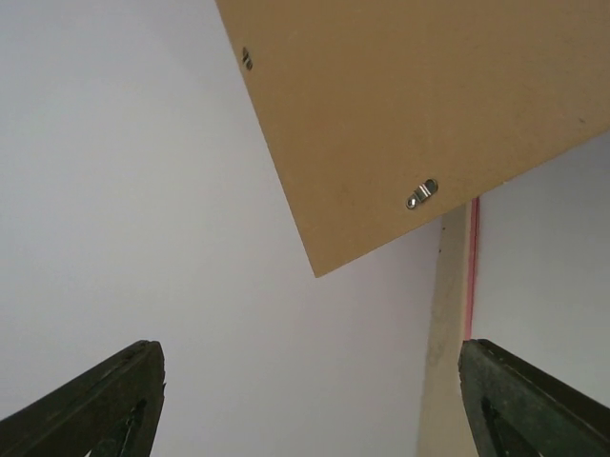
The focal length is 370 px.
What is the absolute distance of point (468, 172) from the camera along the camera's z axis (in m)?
0.187

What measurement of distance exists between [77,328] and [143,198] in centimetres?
20.0

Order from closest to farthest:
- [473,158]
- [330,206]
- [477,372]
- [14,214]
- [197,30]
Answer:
[477,372] → [473,158] → [330,206] → [14,214] → [197,30]

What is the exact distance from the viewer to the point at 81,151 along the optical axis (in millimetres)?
519

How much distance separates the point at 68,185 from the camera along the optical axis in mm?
514

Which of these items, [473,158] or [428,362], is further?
[428,362]

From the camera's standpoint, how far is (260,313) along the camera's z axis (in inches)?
23.99

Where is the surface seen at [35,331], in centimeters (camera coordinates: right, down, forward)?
(-36.6, 13.8, 49.8)

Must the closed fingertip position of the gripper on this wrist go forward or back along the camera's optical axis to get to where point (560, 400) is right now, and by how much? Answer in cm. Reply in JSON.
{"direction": "back", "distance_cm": 3.2}

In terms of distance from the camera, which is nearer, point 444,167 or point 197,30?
point 444,167

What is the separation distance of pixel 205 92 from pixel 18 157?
0.276 meters

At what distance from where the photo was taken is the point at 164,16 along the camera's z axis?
1.881ft

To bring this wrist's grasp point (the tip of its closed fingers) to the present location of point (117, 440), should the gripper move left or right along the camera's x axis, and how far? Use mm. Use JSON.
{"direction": "left", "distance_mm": 43}

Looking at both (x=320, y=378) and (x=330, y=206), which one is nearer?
(x=330, y=206)

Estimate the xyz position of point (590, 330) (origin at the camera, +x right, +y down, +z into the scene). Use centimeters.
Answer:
(24.7, 8.8, 32.0)

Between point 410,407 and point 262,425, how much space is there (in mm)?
252

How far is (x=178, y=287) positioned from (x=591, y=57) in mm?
570

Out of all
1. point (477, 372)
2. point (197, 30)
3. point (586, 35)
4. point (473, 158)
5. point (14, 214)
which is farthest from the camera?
point (197, 30)

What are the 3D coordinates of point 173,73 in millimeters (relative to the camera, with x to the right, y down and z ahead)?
(-207, -245, 580)

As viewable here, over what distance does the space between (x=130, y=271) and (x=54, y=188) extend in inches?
6.04

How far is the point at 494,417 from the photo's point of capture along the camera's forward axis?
0.279 feet

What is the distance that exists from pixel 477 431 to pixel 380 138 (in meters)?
0.169

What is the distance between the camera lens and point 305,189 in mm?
278

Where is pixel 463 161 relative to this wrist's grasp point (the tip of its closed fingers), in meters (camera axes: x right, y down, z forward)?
(0.078, -0.068, 0.093)

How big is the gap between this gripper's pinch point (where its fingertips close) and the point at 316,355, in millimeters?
553

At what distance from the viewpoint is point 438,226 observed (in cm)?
64.2

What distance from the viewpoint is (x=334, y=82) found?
0.245 meters
